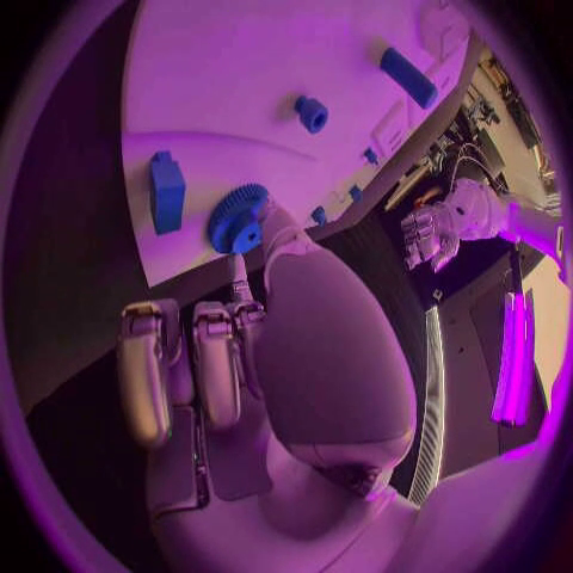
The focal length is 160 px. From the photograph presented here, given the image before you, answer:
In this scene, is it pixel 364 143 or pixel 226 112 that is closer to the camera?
pixel 226 112

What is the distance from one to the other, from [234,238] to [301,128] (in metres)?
0.076

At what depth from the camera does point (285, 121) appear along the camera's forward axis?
0.070 metres

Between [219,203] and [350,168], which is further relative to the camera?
[350,168]

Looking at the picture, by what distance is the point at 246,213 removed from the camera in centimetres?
11.1

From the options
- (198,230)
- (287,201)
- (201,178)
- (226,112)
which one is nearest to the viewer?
(226,112)

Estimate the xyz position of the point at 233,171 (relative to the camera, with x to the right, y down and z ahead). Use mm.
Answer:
(-31, -59, 90)

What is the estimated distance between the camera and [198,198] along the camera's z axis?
0.089 meters

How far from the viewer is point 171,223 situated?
6.0 cm

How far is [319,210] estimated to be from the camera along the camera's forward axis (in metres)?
0.231

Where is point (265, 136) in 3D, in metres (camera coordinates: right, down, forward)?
(-0.009, -0.065, 0.073)

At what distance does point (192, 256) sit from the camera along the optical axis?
0.132m

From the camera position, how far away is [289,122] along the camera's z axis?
0.072 meters

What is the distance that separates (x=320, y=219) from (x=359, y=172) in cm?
9.6

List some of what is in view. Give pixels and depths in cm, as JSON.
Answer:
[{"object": "blue block", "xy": [166, 192], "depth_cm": 4.8}, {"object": "gear", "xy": [238, 220], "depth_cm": 11.1}]

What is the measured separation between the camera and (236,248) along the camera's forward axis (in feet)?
0.406

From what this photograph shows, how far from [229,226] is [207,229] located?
0.074 ft
